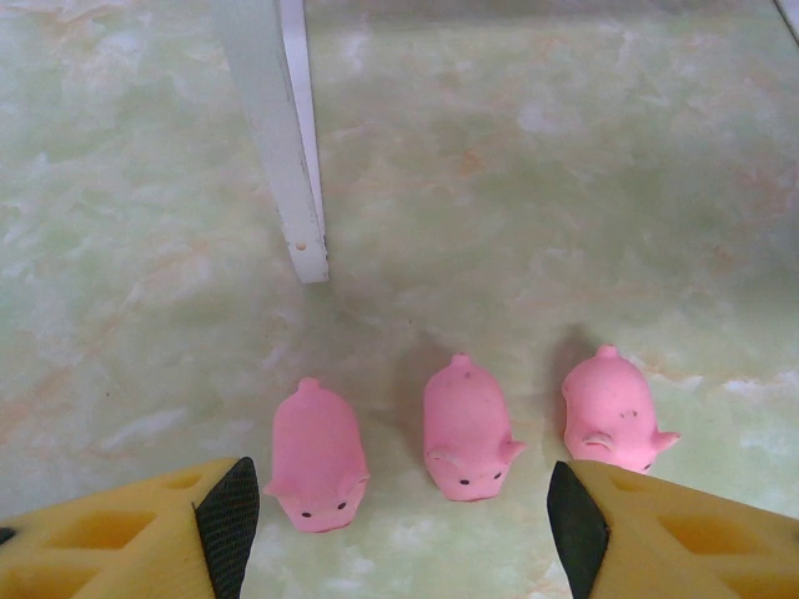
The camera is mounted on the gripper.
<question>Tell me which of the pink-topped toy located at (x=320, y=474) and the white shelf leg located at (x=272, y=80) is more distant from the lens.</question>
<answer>the pink-topped toy</answer>
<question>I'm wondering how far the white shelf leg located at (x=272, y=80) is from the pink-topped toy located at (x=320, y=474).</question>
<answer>0.11 m</answer>
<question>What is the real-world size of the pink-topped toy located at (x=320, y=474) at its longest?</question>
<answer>0.04 m</answer>
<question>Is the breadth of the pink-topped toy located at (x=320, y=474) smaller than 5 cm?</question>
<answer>yep</answer>
